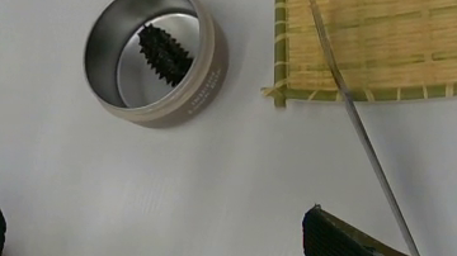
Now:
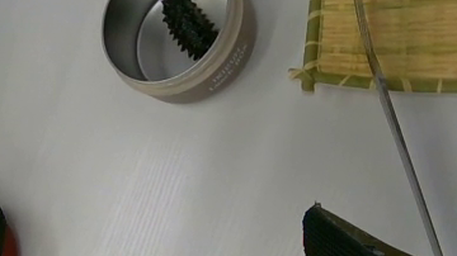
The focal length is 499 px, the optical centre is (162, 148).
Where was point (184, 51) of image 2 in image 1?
[162, 78]
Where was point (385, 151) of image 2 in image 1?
[355, 157]
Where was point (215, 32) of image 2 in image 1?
[190, 59]
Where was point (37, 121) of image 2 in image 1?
[24, 155]
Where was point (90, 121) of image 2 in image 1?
[76, 151]
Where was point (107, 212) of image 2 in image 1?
[98, 237]
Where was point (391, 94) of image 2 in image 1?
[356, 104]
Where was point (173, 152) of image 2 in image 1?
[158, 175]
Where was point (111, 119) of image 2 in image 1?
[96, 148]
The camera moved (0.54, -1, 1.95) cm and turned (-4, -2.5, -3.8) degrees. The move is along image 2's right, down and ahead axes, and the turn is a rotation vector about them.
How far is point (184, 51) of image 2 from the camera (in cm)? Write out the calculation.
Same point in image 1: (162, 78)
Lens distortion: small
Without the rotation = (162, 78) rotated by (4, 2.5, 3.8) degrees = (190, 43)
Parallax in y = 43 - 51 = -8 px, too small to triangulate
Estimated depth: about 40.7 cm
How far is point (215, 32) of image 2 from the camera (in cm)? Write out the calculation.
Same point in image 1: (190, 59)
Lens distortion: small
Without the rotation = (190, 59) rotated by (4, 2.5, 3.8) degrees = (220, 25)
Parallax in y = 25 - 32 = -7 px, too small to triangulate
Estimated depth: about 39.4 cm
